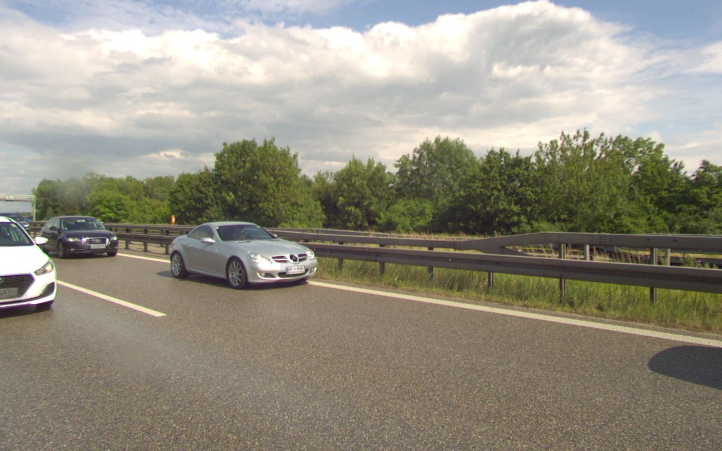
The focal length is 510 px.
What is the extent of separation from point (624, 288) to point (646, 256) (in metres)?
0.94

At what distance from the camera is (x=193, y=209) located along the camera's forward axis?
221 ft

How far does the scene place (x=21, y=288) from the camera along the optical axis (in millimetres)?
7498

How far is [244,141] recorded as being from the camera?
70.1 meters

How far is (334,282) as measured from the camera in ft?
36.6

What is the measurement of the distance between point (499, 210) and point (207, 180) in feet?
142

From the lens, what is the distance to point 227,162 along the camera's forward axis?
65199mm

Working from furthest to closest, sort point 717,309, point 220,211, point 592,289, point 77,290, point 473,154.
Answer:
point 220,211, point 473,154, point 77,290, point 592,289, point 717,309

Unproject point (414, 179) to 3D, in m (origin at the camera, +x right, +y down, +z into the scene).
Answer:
(4.86, -4.11, 46.63)

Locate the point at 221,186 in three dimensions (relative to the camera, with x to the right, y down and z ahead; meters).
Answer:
(-18.29, -4.92, 66.49)

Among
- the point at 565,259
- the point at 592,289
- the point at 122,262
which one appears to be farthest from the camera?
the point at 122,262

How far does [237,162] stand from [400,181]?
23.2 meters

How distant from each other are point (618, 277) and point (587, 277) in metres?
0.44

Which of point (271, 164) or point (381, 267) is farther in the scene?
point (271, 164)

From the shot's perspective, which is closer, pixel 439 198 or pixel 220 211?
pixel 439 198

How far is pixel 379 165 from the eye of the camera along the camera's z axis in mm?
47033

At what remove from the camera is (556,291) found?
8646 millimetres

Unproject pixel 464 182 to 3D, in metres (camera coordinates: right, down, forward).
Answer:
(9.14, -3.72, 45.00)

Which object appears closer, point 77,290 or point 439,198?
point 77,290

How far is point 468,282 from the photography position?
9.77 m

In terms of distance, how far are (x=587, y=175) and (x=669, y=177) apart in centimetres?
834

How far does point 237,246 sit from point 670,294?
7700mm

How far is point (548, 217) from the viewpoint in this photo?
3633 centimetres
